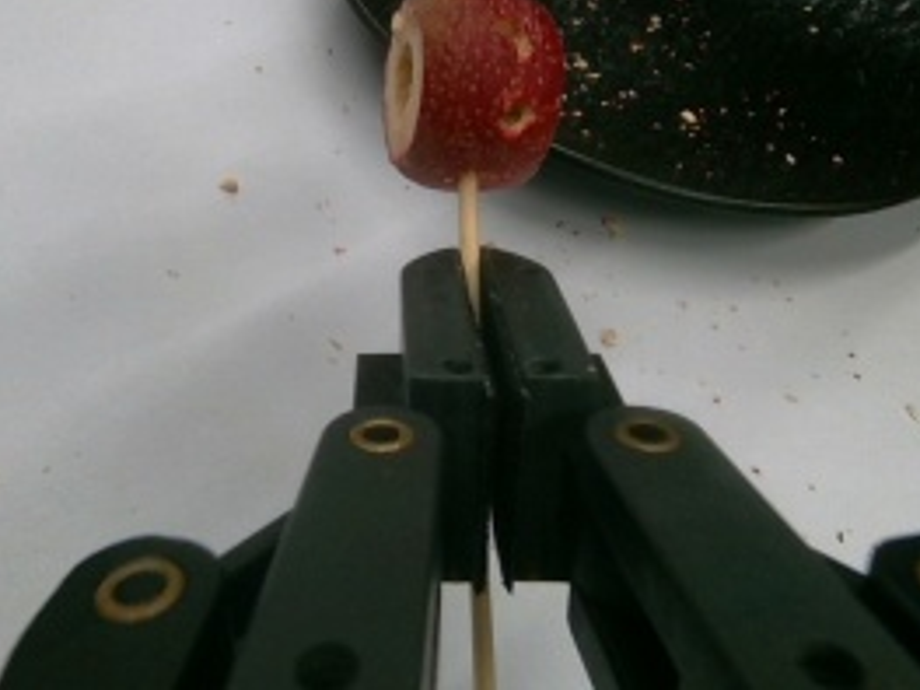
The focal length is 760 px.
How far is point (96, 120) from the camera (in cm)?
19.5
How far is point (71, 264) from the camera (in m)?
0.166
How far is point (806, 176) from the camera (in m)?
0.195
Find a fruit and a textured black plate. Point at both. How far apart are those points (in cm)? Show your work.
Fruit: pixel (477, 68), depth ≈ 8.5 cm
Textured black plate: pixel (774, 78), depth ≈ 23.8 cm
Offset in the image plane ≈ 11.7 cm
Depth offset = 23.8 - 8.5 = 15.3 cm
Distance = √(offset in the image plane² + depth offset²) = √(11.7² + 15.3²) = 19.3 cm
